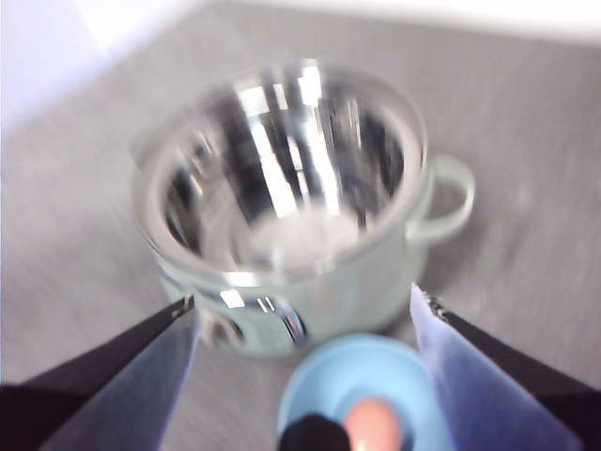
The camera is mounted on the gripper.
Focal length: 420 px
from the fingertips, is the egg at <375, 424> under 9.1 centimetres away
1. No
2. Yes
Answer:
1. No
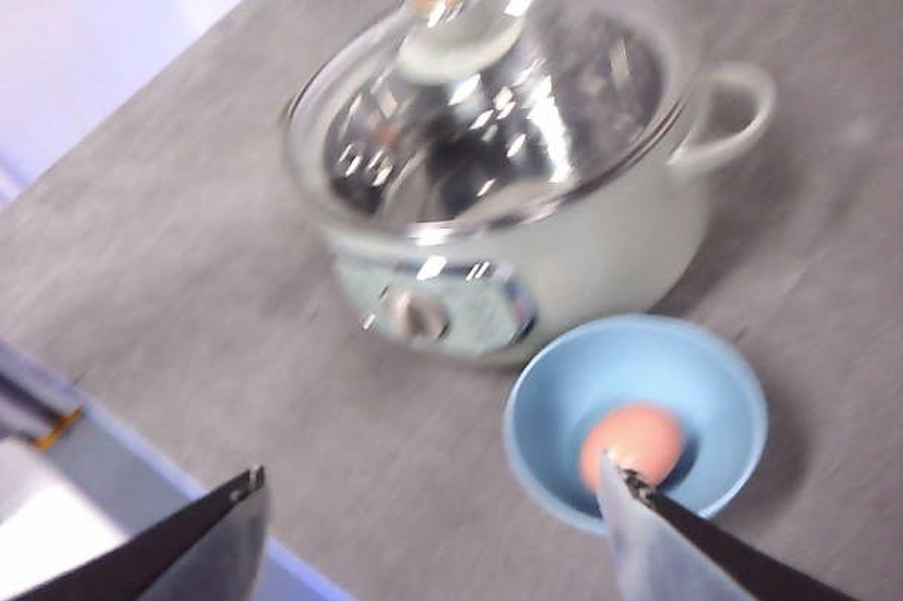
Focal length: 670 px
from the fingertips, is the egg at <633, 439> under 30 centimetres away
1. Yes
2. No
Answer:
1. Yes
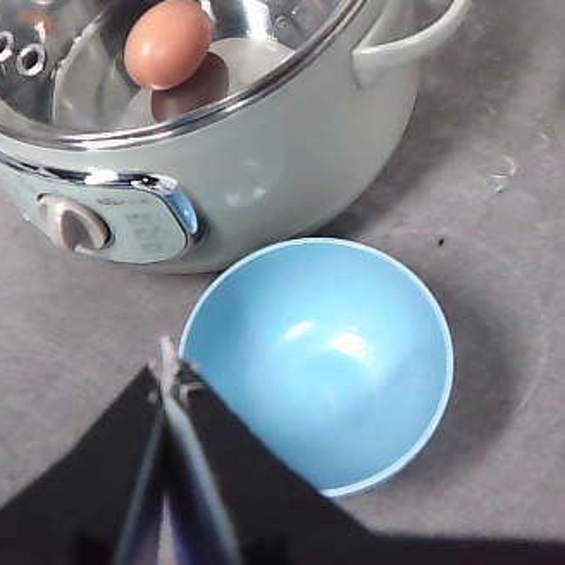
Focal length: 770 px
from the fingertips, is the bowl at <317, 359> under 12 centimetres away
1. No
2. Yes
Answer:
1. No
